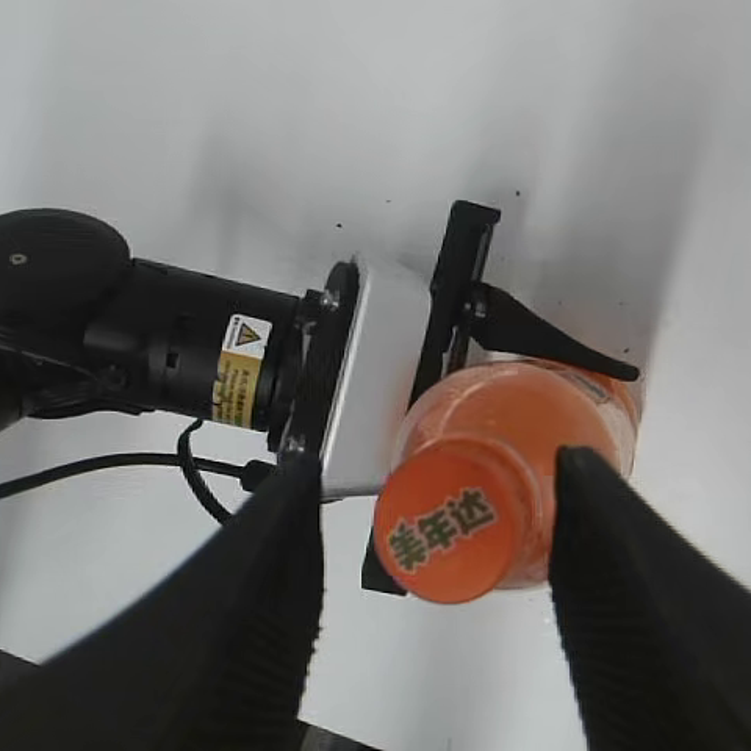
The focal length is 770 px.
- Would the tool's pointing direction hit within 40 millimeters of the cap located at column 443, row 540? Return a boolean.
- true
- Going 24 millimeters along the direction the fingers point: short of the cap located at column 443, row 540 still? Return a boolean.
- false
